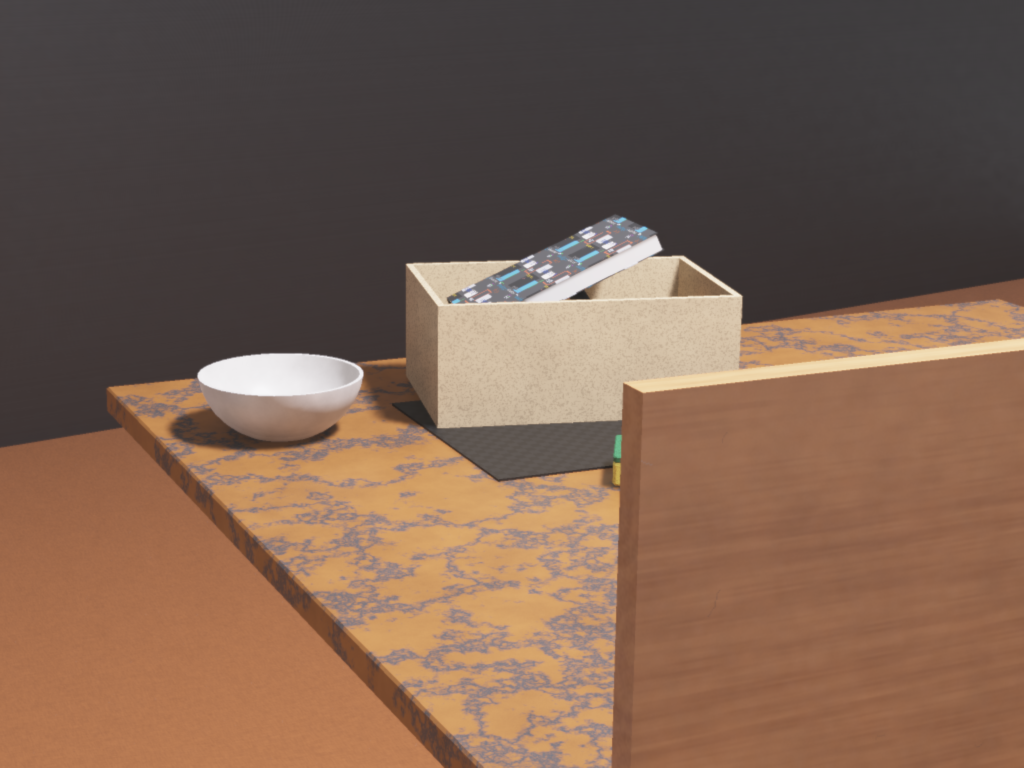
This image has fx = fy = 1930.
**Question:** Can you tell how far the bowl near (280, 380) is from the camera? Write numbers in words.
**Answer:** One hundred ninety centimetres.

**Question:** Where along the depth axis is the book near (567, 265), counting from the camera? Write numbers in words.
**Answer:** One hundred ninety-one centimetres.

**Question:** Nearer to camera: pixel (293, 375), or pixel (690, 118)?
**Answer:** Pixel (293, 375).

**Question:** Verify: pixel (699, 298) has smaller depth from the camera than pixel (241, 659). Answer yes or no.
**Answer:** Yes.

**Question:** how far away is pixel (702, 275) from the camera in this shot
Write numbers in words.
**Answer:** One hundred ninety-eight centimetres.

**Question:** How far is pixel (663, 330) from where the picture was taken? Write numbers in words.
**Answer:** One hundred eighty-seven centimetres.

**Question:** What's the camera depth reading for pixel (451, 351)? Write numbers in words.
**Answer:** One hundred eighty-four centimetres.

